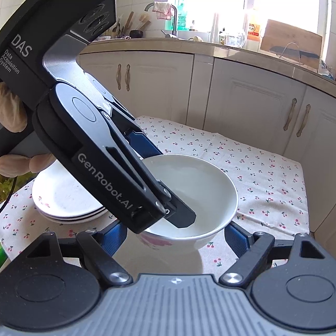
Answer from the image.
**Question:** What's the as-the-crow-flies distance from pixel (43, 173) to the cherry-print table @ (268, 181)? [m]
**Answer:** about 0.477 m

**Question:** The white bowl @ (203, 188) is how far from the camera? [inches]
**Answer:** about 7.2 in

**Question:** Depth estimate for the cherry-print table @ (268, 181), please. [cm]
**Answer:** about 39.9 cm

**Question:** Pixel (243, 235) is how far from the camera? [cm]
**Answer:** about 10.4 cm

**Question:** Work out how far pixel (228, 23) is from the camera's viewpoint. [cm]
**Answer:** about 88.3 cm

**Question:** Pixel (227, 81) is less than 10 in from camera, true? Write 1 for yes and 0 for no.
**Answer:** 0

